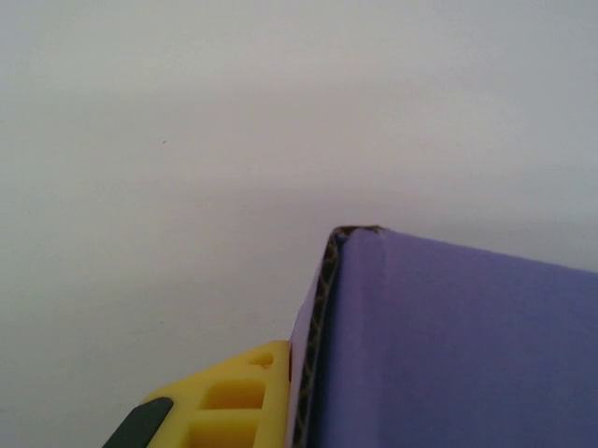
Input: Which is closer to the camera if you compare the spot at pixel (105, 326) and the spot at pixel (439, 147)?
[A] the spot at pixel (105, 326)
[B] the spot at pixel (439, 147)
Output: [A] the spot at pixel (105, 326)
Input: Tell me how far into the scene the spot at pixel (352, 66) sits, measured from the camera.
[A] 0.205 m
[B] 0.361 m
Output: [A] 0.205 m
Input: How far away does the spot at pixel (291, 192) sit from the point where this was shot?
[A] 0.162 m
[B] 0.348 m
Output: [A] 0.162 m
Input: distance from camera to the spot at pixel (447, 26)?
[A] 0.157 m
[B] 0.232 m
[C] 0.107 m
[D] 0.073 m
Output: [B] 0.232 m
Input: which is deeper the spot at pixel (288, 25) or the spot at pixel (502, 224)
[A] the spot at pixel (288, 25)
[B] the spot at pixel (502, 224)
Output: [A] the spot at pixel (288, 25)
